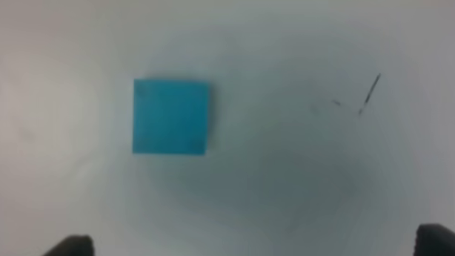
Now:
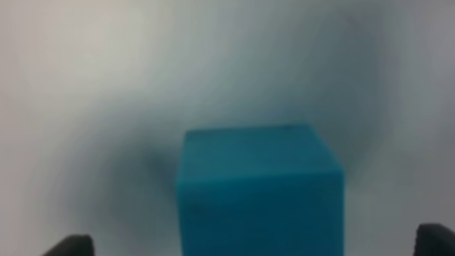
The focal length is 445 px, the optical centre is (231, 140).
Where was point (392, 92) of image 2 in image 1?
[239, 77]
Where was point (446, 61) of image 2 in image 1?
[264, 66]
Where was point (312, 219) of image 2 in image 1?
[189, 108]
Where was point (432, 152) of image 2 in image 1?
[259, 110]
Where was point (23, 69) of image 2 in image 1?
[56, 43]
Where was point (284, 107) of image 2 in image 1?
[186, 78]
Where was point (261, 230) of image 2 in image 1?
[166, 110]
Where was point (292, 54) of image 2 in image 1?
[191, 53]
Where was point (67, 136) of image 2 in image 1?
[72, 79]
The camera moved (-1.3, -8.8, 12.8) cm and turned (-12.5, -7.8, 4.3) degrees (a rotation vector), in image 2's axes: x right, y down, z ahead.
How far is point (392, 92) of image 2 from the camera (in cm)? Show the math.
Same point in image 1: (239, 77)
Lens distortion: small
With the camera's turn undone = (239, 77) rotated by (12.5, 7.8, -4.3) degrees = (294, -31)
Disparity in y = -31 − 92 = -123 px
Pixels from centre = -31 − 140 = -171 px
Depth = (focal length × move down − pixels from centre × move ahead) / disparity = (445 × (-8.8) − (-171) × 12.8) / (-123) = (-3916 − (-2188.8)) / (-123) = -1727.2 / (-123) = 14.0 cm
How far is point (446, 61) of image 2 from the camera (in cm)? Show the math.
Same point in image 1: (264, 66)
Lens distortion: small
With the camera's turn undone = (264, 66) rotated by (12.5, 7.8, -4.3) degrees = (320, -47)
Disparity in x = 320 − 446 = -126 px
Pixels from centre = 320 − 231 = 89 px
Depth = (focal length × move right − pixels from centre × move ahead) / disparity = (445 × (-1.3) − 89 × 12.8) / (-126) = (-578.5 − 1139.2) / (-126) = -1717.7 / (-126) = 13.6 cm
